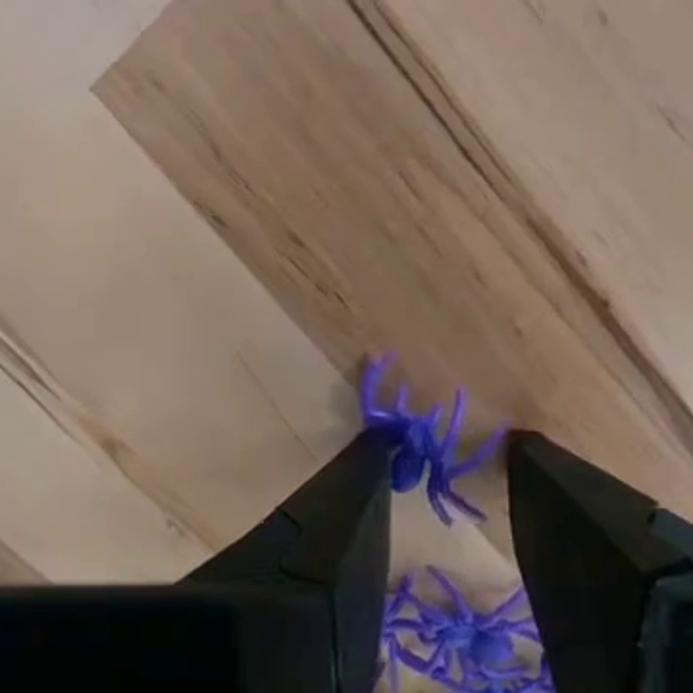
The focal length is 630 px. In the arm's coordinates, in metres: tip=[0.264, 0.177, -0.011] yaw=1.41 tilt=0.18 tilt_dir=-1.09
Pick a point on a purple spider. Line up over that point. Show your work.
Purple spider: pixel (416, 441)
Spot straight below the gripper: (459, 452)
Gap right in the picture ≈ -0.008 m
Gap up in the picture ≈ 0.004 m
Picture right, in the arm's axes = (cos(yaw), sin(yaw)) = (cos(1.41), sin(1.41)) = (0.160, 0.987)
Picture up, in the arm's axes = (-sin(yaw), cos(yaw)) = (-0.987, 0.160)
Move = gap right × picture right + gap up × picture up = -0.008 × (0.160, 0.987) + 0.004 × (-0.987, 0.160) = (-0.005, -0.007) m
Target = tip + move = (0.264, 0.177) + (-0.005, -0.007) = (0.259, 0.170) m
Length of the move = √((-0.005)² + (-0.007)²) = 0.009 m
Lined up already (within 0.02 m)? 0.009 < 0.02, so yes
